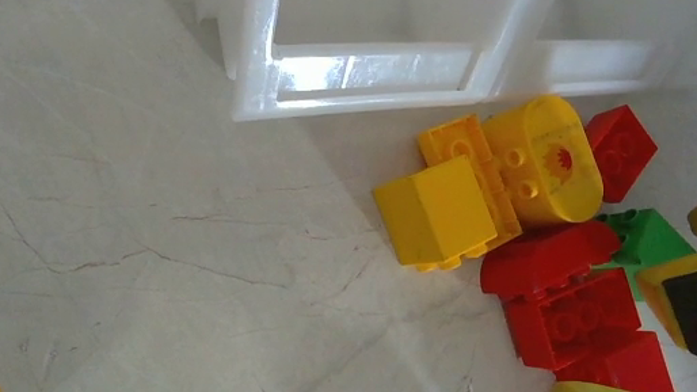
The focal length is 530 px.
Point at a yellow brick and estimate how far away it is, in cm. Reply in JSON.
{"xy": [435, 216], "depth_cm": 22.0}
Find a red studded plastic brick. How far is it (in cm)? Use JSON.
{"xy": [623, 145], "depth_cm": 28.4}
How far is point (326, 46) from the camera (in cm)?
19.5
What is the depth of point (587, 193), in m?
0.253
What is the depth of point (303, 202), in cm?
23.3
